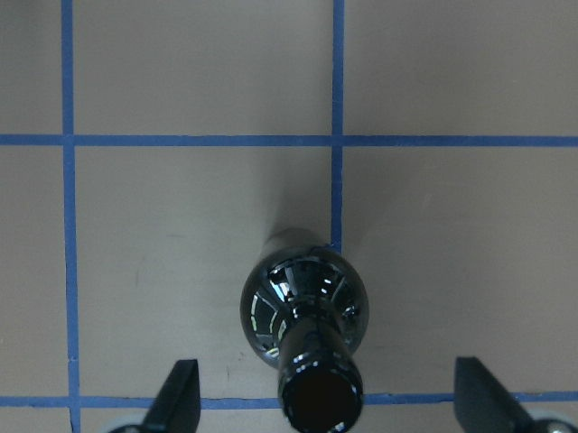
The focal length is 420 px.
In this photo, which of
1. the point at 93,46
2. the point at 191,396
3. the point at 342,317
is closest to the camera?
the point at 191,396

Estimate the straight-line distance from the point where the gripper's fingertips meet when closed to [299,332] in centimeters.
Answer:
1.6

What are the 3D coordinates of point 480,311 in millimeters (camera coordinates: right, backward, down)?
(174, -388, 89)

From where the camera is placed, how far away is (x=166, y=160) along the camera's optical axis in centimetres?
37.4

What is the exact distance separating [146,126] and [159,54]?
0.211ft

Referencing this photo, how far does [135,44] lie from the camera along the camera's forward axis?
14.45 inches

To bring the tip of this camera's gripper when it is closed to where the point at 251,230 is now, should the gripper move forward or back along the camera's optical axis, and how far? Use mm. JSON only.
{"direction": "forward", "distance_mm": 218}

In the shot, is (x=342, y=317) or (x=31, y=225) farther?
(x=31, y=225)

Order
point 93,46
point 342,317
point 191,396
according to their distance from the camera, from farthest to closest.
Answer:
point 93,46, point 342,317, point 191,396

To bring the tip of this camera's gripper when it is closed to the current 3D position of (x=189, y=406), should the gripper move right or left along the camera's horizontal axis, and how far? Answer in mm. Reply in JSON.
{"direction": "left", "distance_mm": 45}

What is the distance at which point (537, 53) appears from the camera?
37.6 cm

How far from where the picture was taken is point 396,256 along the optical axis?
38.3 cm

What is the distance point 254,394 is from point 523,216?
298 mm

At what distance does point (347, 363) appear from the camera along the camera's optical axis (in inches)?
5.34

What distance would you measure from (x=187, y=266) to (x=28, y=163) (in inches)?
6.60

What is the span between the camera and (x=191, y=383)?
0.449ft

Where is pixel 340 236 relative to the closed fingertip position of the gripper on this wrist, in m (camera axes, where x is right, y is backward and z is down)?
(0.031, -0.220, -0.039)

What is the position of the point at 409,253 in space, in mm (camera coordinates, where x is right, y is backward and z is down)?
(107, -383, 34)

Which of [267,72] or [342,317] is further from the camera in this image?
[267,72]

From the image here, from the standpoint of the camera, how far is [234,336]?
383 millimetres

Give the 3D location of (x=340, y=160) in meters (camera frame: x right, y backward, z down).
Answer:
(0.042, -0.377, -0.051)

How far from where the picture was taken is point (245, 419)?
38.8 cm

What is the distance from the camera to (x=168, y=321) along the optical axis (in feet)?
1.251

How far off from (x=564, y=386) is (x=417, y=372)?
5.58 inches

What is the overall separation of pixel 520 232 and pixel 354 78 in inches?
8.18

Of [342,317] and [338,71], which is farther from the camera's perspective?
[338,71]

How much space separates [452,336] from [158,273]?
27.7 centimetres
